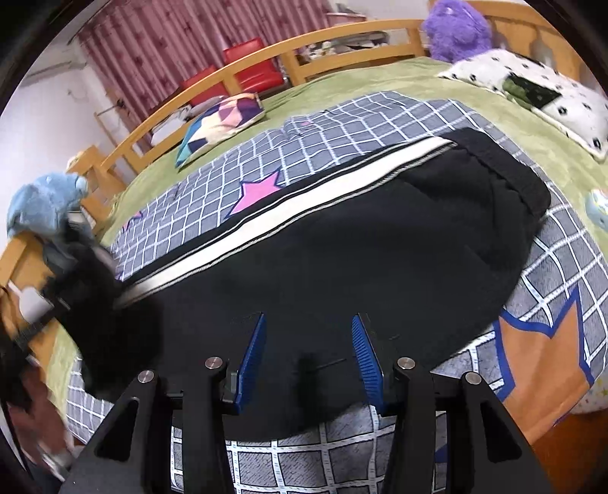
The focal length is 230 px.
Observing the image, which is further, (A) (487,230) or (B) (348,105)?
(B) (348,105)

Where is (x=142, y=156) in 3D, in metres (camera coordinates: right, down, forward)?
(-0.868, -0.535, 0.914)

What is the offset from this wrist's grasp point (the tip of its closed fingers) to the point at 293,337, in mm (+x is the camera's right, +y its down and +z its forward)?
(-14, 31, 64)

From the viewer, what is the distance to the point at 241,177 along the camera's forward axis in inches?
16.38

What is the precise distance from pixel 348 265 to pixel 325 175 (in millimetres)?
132

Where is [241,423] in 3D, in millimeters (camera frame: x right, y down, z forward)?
(-57, 140, 157)

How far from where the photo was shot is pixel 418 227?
0.621 ft

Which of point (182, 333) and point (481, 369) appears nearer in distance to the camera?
point (481, 369)

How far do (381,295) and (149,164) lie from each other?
1.31m

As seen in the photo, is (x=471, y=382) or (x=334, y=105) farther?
(x=334, y=105)

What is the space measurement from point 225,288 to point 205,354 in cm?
7.8

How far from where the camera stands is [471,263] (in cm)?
15.0

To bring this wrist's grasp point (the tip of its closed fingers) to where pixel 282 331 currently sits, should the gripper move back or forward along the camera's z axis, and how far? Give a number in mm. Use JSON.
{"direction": "forward", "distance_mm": 71}

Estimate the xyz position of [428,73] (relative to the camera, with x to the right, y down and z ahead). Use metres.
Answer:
(0.458, -0.703, 0.591)

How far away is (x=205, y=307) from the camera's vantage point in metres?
0.25

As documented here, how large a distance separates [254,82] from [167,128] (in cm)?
82.2

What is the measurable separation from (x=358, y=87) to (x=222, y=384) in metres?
0.85

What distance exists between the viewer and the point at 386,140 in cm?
33.7

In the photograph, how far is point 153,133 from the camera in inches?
61.07

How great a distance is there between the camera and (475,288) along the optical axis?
14.1 centimetres

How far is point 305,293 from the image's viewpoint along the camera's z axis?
21.6 centimetres

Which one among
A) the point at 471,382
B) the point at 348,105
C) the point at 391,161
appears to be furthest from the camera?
the point at 348,105

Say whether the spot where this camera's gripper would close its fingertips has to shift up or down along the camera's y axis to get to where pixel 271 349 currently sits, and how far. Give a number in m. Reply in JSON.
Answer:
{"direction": "down", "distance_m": 0.043}

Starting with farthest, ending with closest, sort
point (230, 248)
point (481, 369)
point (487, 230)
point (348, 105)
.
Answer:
point (348, 105), point (230, 248), point (487, 230), point (481, 369)

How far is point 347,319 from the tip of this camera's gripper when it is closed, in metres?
0.06

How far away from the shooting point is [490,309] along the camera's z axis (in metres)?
0.13

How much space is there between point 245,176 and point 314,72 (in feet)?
2.67
